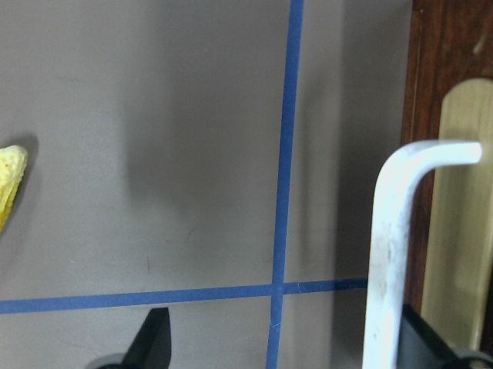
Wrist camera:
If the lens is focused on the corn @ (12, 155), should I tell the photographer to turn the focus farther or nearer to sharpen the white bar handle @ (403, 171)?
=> Nearer.
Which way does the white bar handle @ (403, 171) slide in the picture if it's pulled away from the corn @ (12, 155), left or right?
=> Right.
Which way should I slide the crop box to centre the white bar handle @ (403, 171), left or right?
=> Right.
